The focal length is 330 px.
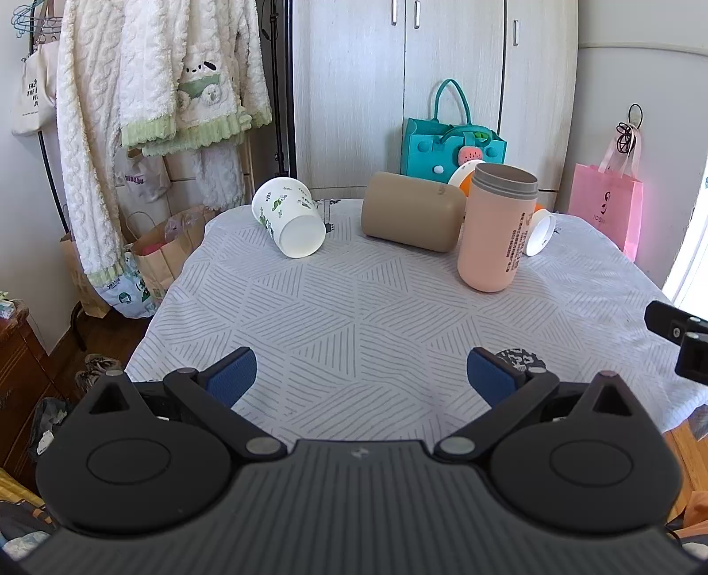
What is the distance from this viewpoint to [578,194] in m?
0.949

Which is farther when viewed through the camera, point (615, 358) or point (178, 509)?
point (615, 358)

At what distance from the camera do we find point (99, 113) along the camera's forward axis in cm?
56.9

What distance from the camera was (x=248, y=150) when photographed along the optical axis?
1.098 m

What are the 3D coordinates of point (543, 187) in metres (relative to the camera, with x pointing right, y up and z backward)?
(0.759, 0.348, -1.171)

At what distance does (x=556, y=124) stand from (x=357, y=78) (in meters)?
0.785

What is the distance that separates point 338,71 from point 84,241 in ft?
2.849

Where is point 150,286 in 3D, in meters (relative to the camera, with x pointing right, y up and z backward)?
(-0.674, -0.045, -0.924)

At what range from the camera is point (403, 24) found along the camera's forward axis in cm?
80.4

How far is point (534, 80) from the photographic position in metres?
0.921

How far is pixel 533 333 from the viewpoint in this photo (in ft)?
0.850

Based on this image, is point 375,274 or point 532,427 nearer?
point 532,427

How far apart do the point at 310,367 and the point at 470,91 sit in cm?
106.3

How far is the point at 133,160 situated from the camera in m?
0.932

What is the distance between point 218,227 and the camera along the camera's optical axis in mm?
403

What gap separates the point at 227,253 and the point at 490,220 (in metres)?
0.278

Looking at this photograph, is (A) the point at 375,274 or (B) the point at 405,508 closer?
(B) the point at 405,508
